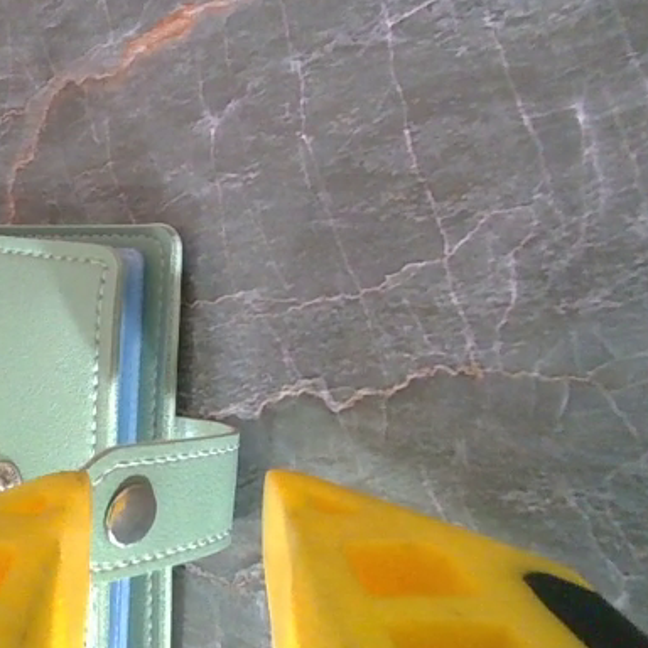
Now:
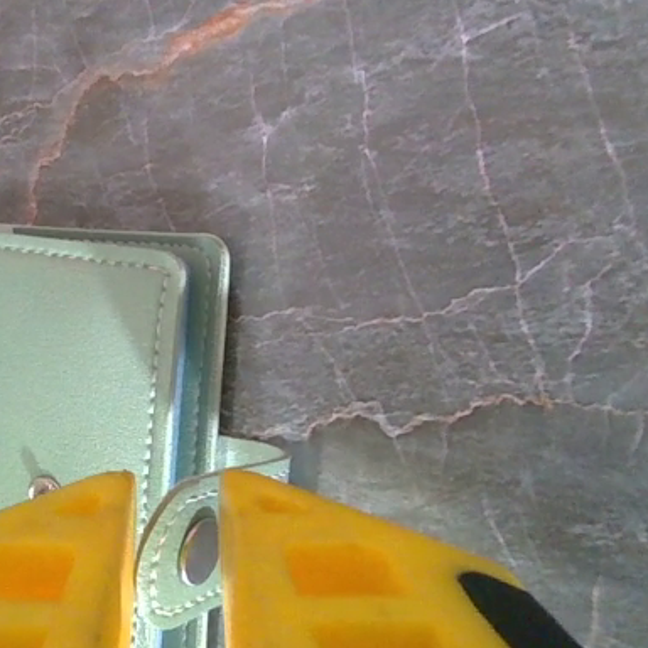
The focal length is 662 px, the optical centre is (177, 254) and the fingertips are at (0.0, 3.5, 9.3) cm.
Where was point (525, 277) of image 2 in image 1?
[453, 250]
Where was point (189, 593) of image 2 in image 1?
[120, 553]
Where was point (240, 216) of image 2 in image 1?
[192, 206]
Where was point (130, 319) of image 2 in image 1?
[75, 311]
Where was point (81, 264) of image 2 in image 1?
[33, 259]
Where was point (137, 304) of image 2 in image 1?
[81, 297]
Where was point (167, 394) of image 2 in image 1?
[108, 380]
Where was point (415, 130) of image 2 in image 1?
[348, 114]
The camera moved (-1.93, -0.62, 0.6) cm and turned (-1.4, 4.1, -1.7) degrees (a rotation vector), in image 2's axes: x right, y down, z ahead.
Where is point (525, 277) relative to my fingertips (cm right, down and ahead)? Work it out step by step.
Match in image 1: (453, 250)
Lens distortion: small
Without the rotation = (453, 250) rotated by (1.4, -4.1, 1.7) degrees = (399, 241)
Disparity in x = 399 − 525 = -126 px
Pixels from centre = 399 − 177 = 222 px
Depth = (focal length × move right − pixels from centre × move ahead) / disparity = (662 × (-1.93) − 222 × 0.6) / (-126) = (-1277.66 − 133.2) / (-126) = -1410.86 / (-126) = 11.2 cm
Right of the camera = (x − centre x) × depth / focal length = (525 − 177) × 11.2 / 662 = 5.9 cm
Down from the camera = (y − centre y) × depth / focal length = (277 − 254) × 11.2 / 662 = 0.4 cm
From the fingertips = (right, down, depth) − fingertips = (5.9, 0.4, 11.2) − (0.0, 3.5, 9.3) = (5.9, -3.1, 1.9) cm
Would closing now pinch that exact spot? no
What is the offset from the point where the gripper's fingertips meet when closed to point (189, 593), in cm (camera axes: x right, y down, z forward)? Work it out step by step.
Match in image 1: (120, 553)
Lens distortion: small
Without the rotation = (120, 553) rotated by (1.4, -4.1, 1.7) degrees = (64, 534)
Disparity in x = 64 − 189 = -125 px
Pixels from centre = 64 − 177 = -113 px
Depth = (focal length × move right − pixels from centre × move ahead) / disparity = (662 × (-1.93) − (-113) × 0.6) / (-125) = (-1277.66 − (-67.8)) / (-125) = -1209.86 / (-125) = 9.7 cm
Right of the camera = (x − centre x) × depth / focal length = (189 − 177) × 9.7 / 662 = 0.2 cm
Down from the camera = (y − centre y) × depth / focal length = (593 − 254) × 9.7 / 662 = 5.0 cm
From the fingertips = (right, down, depth) − fingertips = (0.2, 5.0, 9.7) − (0.0, 3.5, 9.3) = (0.2, 1.5, 0.4) cm
Would closing now pinch that exact spot? maybe
